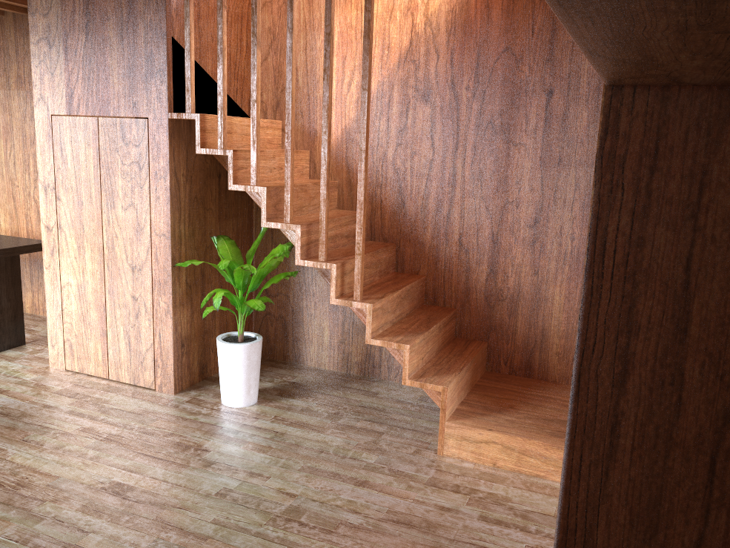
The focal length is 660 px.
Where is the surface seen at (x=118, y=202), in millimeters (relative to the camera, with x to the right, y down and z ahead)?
(-1397, -404, 3748)

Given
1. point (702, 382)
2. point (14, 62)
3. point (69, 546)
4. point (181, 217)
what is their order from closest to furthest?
point (702, 382) → point (69, 546) → point (181, 217) → point (14, 62)

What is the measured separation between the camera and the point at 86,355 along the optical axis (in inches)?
159

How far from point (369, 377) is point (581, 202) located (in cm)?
170

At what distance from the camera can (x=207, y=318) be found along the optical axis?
4.03 m

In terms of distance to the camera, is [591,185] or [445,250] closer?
[591,185]

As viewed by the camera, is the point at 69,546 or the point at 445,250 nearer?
the point at 69,546

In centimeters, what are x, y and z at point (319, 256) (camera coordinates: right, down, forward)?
(-23, -9, 333)

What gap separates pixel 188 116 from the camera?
11.4ft

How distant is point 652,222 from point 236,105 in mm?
4307

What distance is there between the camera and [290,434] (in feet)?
11.1

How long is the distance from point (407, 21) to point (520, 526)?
107 inches

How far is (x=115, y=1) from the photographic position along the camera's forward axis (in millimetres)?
3524

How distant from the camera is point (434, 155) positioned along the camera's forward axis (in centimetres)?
382

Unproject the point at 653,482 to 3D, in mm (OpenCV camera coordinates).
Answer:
(156, 113, 354)

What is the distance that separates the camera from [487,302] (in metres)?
3.84

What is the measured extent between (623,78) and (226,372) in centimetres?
350

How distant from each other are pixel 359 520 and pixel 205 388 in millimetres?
1643

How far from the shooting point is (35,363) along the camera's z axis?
424 centimetres

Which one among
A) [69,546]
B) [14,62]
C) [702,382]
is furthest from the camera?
[14,62]

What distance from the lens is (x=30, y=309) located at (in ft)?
17.7

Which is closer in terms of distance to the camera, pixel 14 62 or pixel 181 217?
pixel 181 217

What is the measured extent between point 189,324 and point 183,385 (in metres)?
0.36
